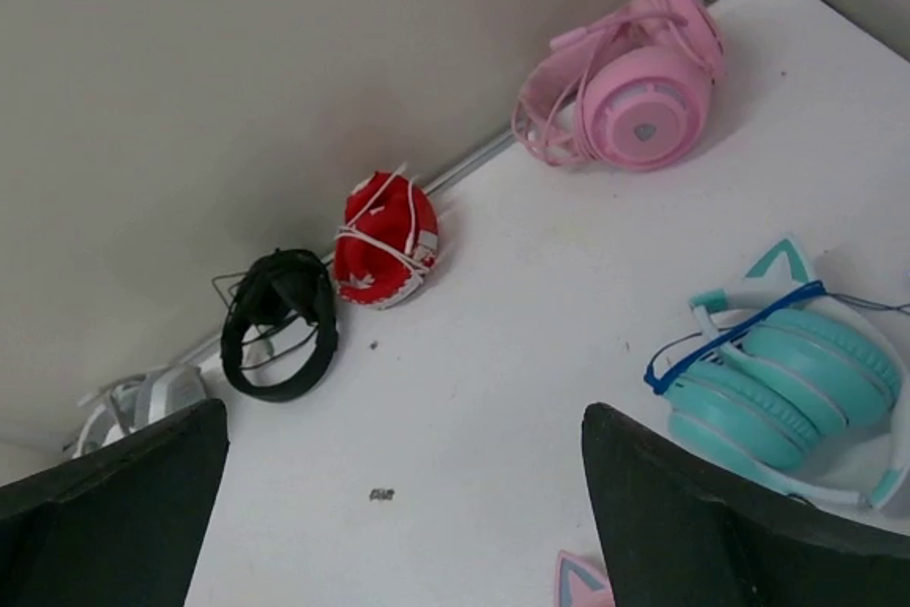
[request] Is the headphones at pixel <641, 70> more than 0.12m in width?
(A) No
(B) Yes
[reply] B
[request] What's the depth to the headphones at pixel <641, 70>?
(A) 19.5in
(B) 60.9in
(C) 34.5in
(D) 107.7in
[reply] A
